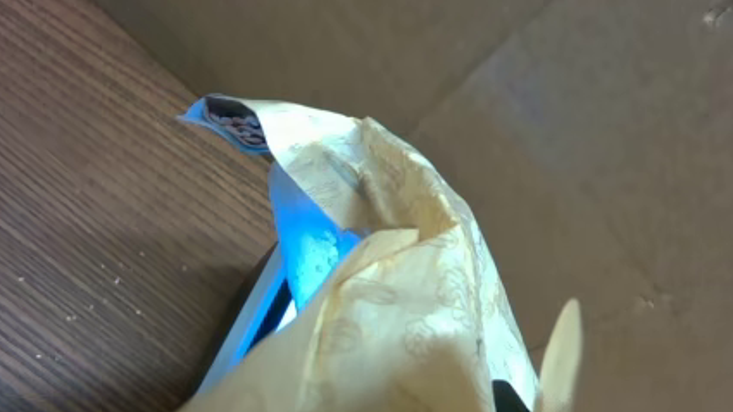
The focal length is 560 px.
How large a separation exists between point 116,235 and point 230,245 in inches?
2.02

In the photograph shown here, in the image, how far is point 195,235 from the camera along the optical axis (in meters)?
0.285

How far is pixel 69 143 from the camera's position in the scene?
277 millimetres

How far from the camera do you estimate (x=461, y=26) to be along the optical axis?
22.9 centimetres

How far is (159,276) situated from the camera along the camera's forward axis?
268 millimetres

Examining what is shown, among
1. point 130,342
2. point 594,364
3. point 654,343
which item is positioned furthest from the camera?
point 594,364

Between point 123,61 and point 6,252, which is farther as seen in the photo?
point 123,61

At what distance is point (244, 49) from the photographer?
0.985 feet

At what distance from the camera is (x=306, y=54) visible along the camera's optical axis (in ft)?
0.918

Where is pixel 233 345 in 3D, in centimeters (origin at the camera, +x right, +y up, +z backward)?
(-4.4, -4.7, -19.5)

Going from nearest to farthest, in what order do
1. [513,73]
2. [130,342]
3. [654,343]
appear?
[513,73], [130,342], [654,343]

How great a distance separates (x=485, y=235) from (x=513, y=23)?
114mm

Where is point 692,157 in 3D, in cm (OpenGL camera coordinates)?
(13.0, 1.9, -20.9)

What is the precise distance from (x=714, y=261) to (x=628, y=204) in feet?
0.148

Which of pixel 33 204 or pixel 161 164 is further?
pixel 161 164

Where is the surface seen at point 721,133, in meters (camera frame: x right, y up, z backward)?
(0.135, 0.028, -0.198)

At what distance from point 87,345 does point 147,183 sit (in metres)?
0.082

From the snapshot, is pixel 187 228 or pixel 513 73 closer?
pixel 513 73

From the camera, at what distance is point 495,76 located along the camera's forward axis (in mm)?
234

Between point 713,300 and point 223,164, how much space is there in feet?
0.835

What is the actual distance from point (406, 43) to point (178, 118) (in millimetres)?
135

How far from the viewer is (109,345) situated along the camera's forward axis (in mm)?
245

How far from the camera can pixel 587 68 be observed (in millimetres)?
211
